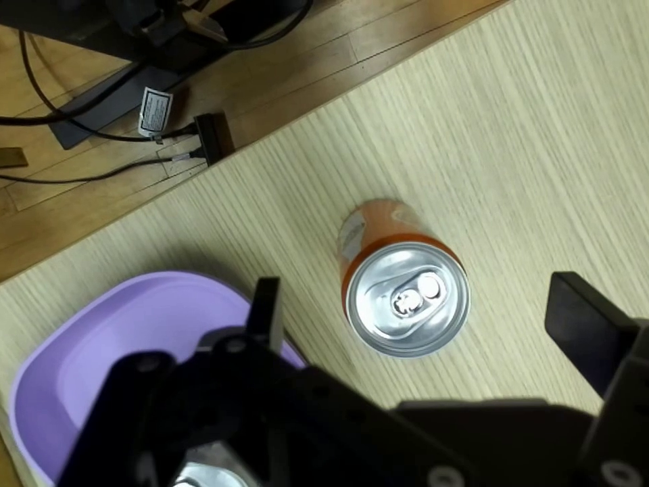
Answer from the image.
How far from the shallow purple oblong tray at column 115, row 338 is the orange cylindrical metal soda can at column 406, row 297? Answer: Roughly 21.2 centimeters.
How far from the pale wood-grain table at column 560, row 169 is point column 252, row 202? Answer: Roughly 19.1 centimeters.
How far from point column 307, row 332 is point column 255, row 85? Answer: Roughly 76.3 centimeters.
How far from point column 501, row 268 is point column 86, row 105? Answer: Roughly 86.9 centimeters.
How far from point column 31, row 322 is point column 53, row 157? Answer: Roughly 81.7 centimeters.
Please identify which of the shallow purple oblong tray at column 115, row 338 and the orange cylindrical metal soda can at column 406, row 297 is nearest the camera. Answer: It looks like the orange cylindrical metal soda can is nearer.
